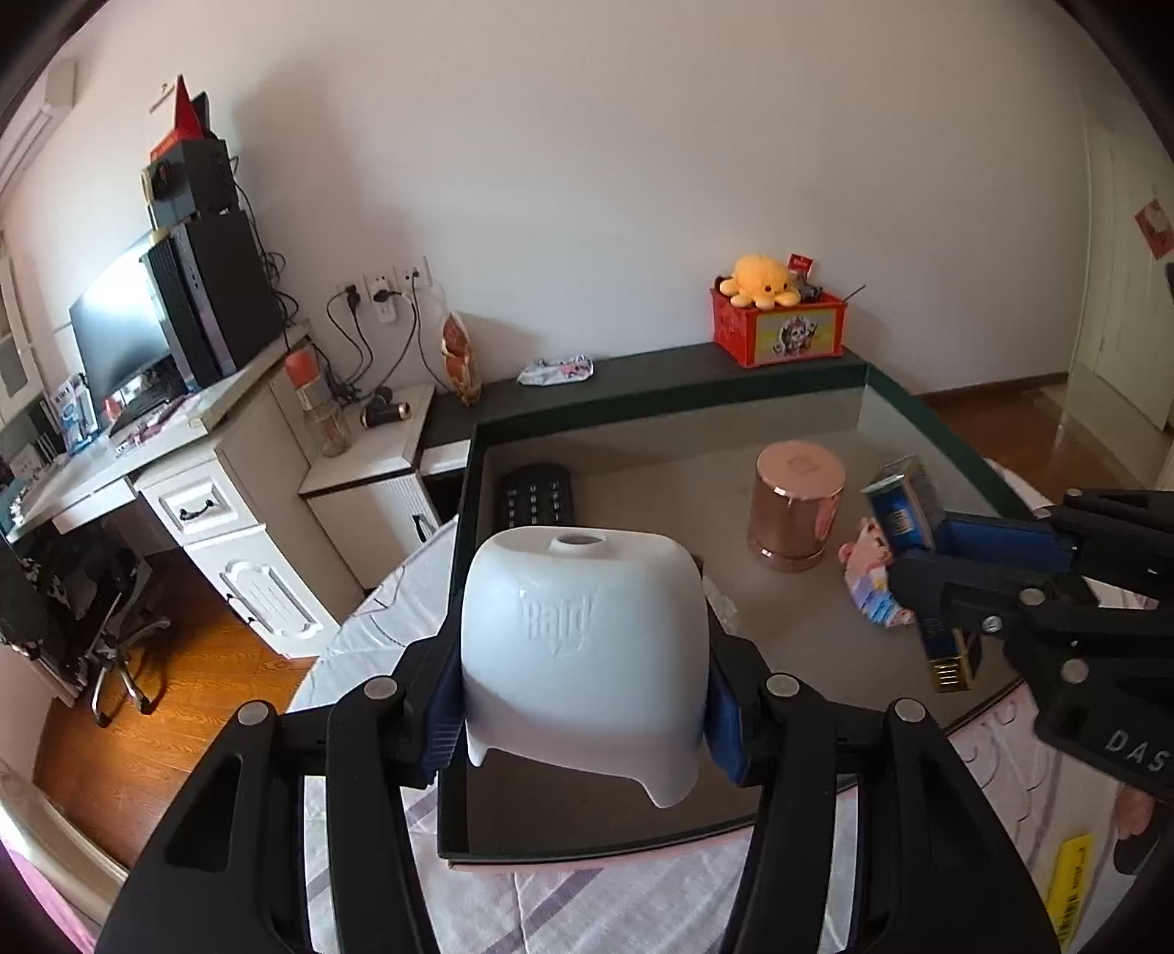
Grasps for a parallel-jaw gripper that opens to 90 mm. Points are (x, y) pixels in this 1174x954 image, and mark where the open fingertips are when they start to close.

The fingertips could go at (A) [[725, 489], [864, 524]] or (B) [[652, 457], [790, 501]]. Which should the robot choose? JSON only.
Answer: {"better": "A", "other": "finger_hits_object"}

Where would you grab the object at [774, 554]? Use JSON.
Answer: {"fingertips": [[733, 498], [852, 527]]}

